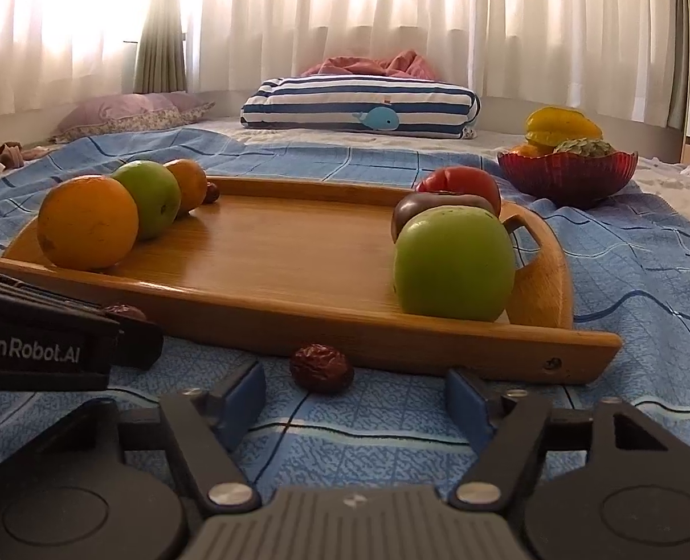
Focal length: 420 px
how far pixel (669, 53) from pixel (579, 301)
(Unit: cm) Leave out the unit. 181.9
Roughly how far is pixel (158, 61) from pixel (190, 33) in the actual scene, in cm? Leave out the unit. 22.8
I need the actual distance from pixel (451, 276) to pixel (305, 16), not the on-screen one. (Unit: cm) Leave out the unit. 177.8
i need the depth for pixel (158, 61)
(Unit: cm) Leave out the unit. 155.5
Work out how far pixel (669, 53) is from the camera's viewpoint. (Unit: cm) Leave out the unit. 120.0
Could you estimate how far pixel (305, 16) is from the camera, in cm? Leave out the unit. 154.6
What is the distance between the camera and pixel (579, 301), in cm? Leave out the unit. 24.0
